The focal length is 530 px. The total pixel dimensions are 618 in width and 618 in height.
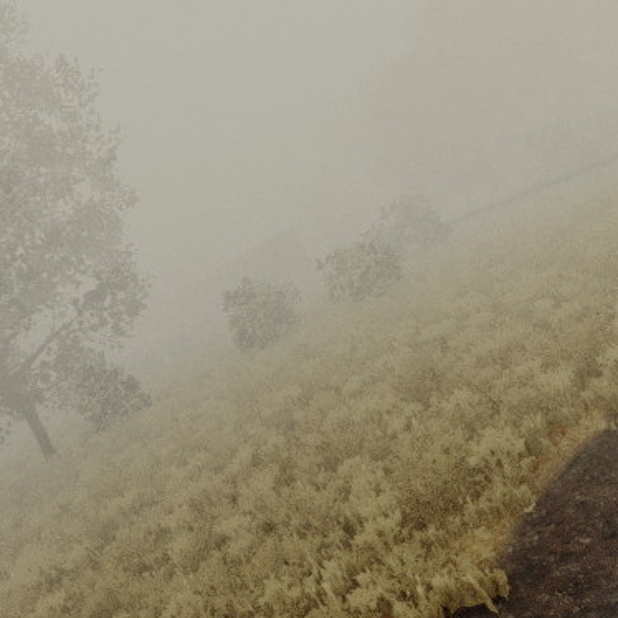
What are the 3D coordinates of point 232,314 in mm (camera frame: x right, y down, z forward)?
(-3162, 354, 22773)

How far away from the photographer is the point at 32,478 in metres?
17.3

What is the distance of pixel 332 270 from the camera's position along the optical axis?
24.1 meters

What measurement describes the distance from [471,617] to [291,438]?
233 inches

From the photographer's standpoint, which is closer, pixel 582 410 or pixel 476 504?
pixel 476 504

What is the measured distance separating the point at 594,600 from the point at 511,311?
25.0ft

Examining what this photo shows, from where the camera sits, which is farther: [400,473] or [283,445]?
[283,445]

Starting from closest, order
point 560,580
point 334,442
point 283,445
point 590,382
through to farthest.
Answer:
1. point 560,580
2. point 590,382
3. point 334,442
4. point 283,445

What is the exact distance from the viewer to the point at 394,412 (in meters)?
8.47

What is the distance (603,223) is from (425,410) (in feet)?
27.9

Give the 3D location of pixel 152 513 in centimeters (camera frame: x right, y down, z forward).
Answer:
(-268, 356, 913)

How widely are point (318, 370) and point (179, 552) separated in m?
7.15

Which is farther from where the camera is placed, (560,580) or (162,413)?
(162,413)

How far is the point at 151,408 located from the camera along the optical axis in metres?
19.0

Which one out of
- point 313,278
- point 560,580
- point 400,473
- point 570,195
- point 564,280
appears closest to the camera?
point 560,580

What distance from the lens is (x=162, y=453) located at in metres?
13.0

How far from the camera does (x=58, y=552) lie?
9.24m

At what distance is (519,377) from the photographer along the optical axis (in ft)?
24.8

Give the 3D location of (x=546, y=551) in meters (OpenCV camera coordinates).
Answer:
(2.10, 2.15, 4.34)

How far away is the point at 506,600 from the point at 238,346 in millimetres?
20267
